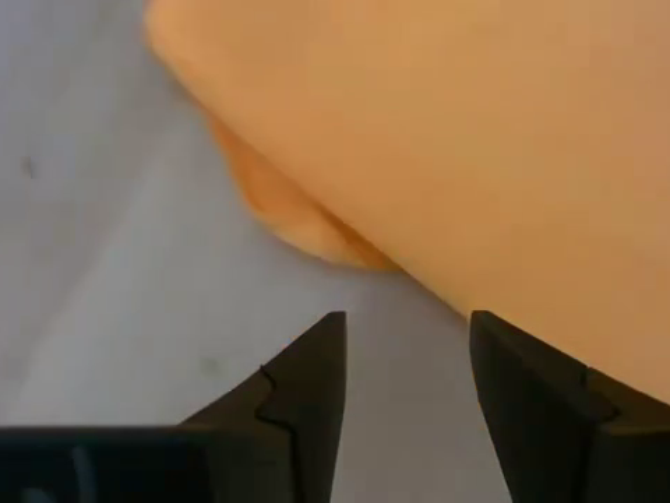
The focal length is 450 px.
> tcp to the orange cloth seen at (556, 146) along the approach axis, how far
Tell me briefly.
Roughly 0.074m.
> Calculate the tool-frame translation, excluding approach, that aligns the gripper with the orange cloth seen at (556, 146). Answer in a sentence.
Shift it 0.059m right and 0.037m up.
